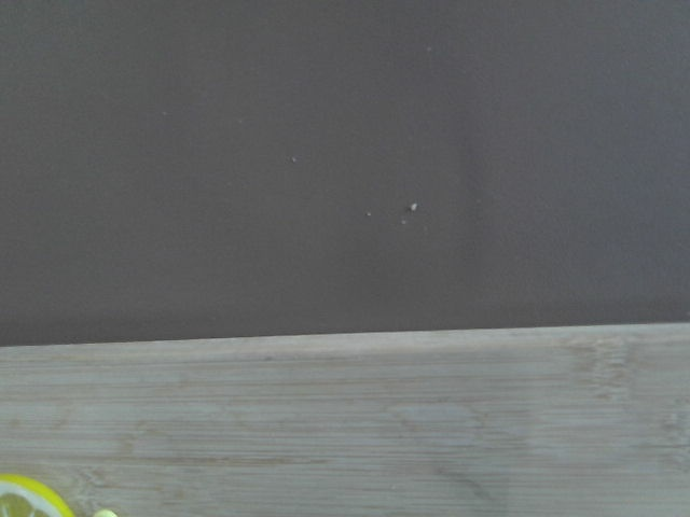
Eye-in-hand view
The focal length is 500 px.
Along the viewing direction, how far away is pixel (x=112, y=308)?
Approximately 191 mm.

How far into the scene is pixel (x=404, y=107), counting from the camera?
Approximately 170 mm.

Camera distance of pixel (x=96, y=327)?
Approximately 193 mm.

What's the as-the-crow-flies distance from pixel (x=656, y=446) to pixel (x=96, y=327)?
Approximately 196 mm.

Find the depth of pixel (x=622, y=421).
Approximately 151 mm.

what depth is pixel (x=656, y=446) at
Approximately 150 mm.

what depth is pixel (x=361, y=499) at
Approximately 164 mm.

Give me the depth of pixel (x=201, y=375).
Approximately 169 mm.

